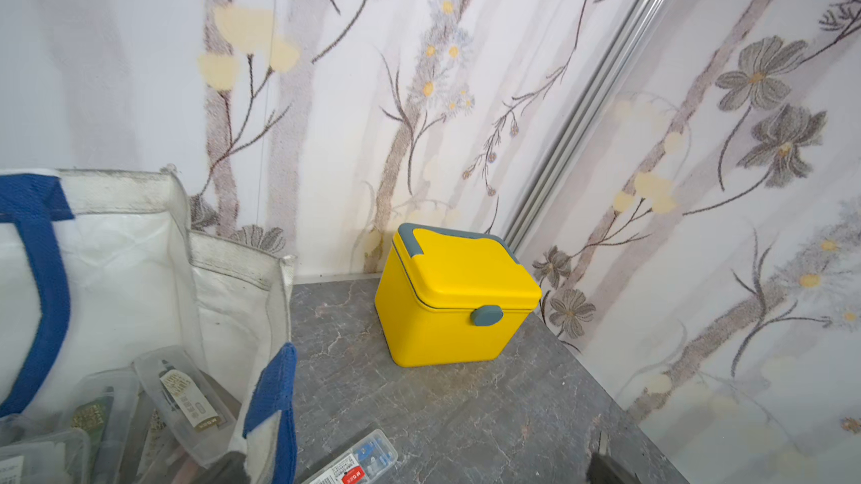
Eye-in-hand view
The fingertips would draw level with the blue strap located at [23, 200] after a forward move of 5.6 inches.
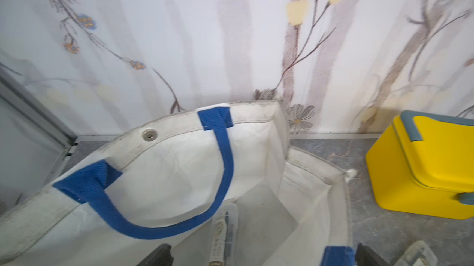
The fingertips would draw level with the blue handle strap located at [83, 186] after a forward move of 2.6 inches.
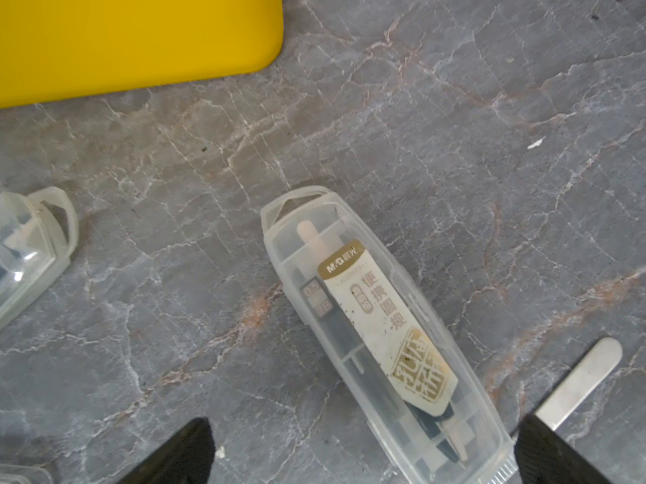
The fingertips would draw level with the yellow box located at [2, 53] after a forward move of 3.5 inches.
